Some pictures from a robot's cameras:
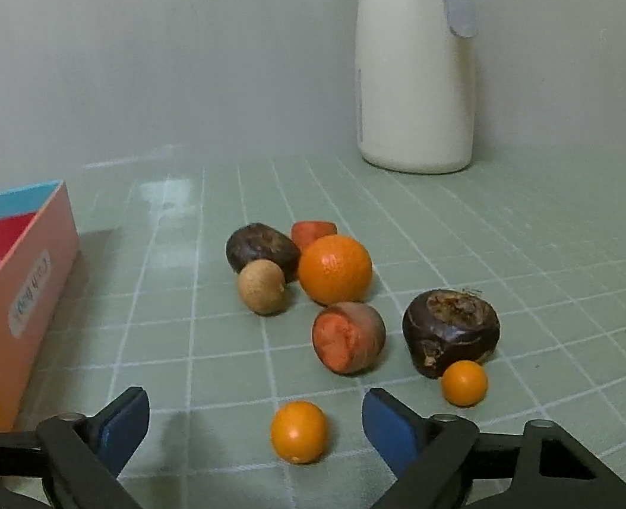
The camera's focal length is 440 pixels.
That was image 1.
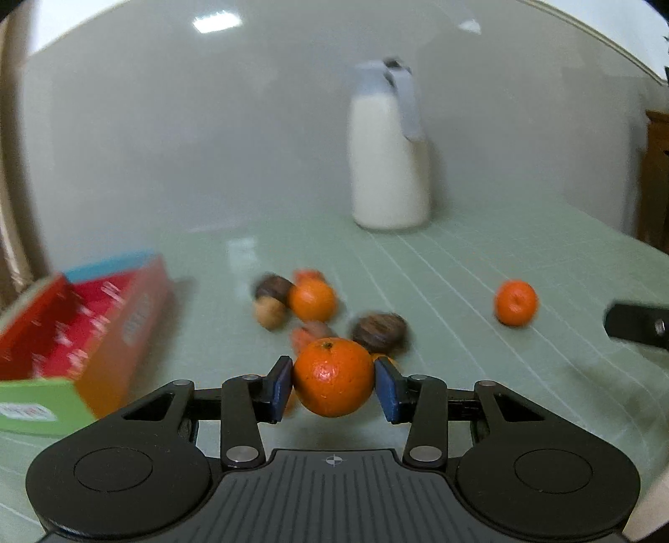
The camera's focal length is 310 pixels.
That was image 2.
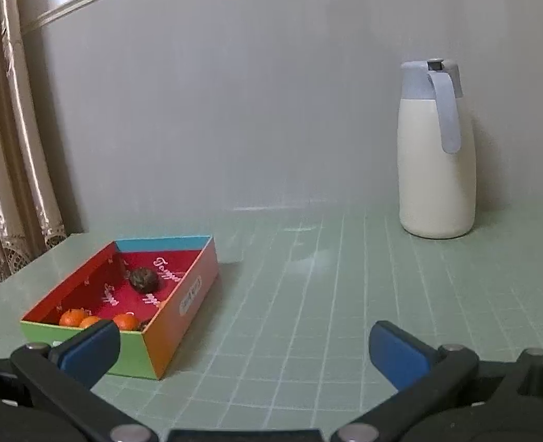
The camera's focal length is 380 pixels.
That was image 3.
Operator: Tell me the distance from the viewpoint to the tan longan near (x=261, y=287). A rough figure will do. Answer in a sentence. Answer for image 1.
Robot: The tan longan near (x=261, y=287) lies at roughly 222 millimeters from the camera.
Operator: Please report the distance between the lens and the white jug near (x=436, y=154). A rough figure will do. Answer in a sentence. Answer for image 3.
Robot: In camera coordinates, the white jug near (x=436, y=154) has a depth of 507 millimeters.
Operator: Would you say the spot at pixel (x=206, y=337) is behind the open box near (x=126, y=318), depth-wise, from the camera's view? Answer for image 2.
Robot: yes
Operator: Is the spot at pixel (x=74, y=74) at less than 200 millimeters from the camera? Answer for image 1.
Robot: no
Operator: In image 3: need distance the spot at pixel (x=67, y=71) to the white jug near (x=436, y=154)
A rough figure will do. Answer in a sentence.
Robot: distance from the spot at pixel (x=67, y=71) to the white jug near (x=436, y=154) is roughly 786 millimeters
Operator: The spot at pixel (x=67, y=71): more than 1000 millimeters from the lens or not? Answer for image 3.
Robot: no
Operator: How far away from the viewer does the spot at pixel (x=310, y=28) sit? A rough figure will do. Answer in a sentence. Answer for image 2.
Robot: Seen from the camera, the spot at pixel (x=310, y=28) lies at a depth of 411 millimeters.
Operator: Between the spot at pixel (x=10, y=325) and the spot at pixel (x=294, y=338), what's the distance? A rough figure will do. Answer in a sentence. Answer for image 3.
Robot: Measured in 3D, the distance from the spot at pixel (x=10, y=325) to the spot at pixel (x=294, y=338) is 400 millimeters.
